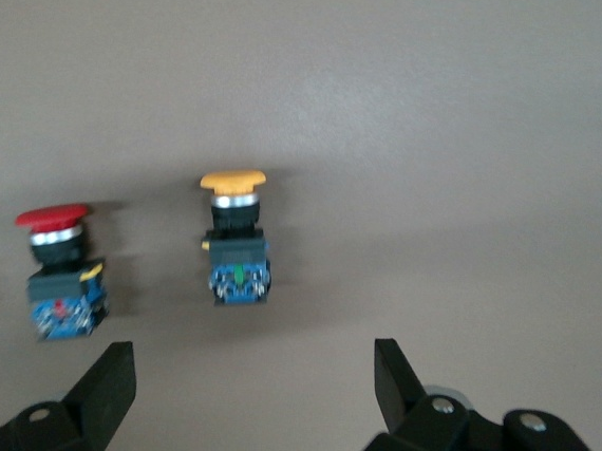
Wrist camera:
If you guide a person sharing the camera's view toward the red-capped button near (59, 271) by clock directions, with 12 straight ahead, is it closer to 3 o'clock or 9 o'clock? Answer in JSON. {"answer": "9 o'clock"}
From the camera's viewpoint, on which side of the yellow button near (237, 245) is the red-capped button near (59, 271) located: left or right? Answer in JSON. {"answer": "left"}
